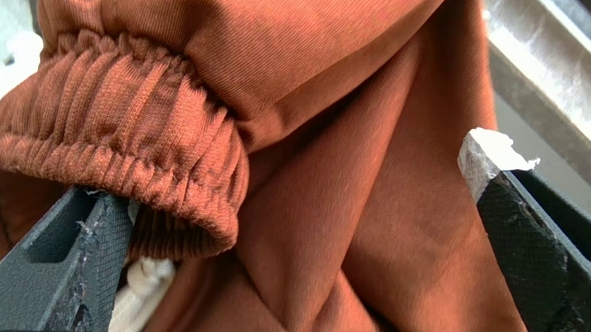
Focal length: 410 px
Along the camera's viewing axis, the spot at pixel (421, 256) is 157 millimetres out.
Looking at the spot at pixel (96, 94) and the spot at pixel (431, 172), what sits nearer the lens is the spot at pixel (96, 94).
The range from the camera to the spot at pixel (108, 129) is 86 millimetres.
